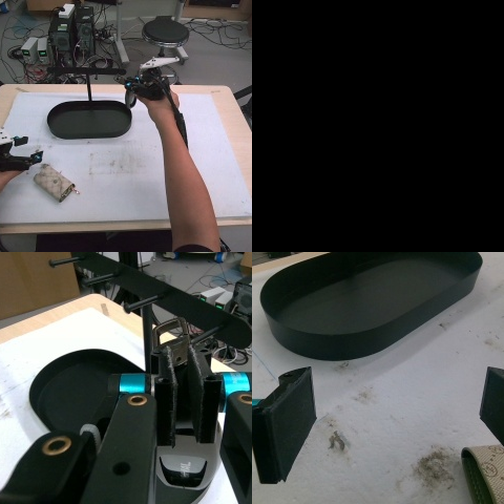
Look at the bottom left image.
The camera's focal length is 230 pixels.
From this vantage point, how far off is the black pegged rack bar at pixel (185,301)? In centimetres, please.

19.4 centimeters

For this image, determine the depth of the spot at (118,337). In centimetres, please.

47.2 centimeters

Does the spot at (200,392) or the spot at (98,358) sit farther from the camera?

the spot at (98,358)

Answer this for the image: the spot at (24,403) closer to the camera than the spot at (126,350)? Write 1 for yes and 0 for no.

1

